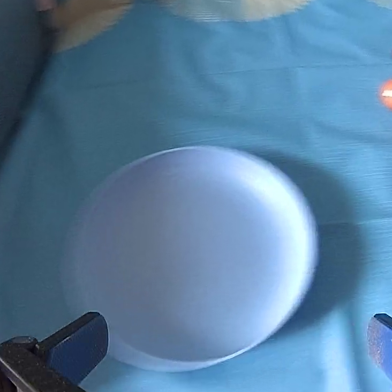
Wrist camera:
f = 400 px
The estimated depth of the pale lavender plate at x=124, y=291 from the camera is 12.2 inches.
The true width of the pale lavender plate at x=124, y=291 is 7.7 inches.
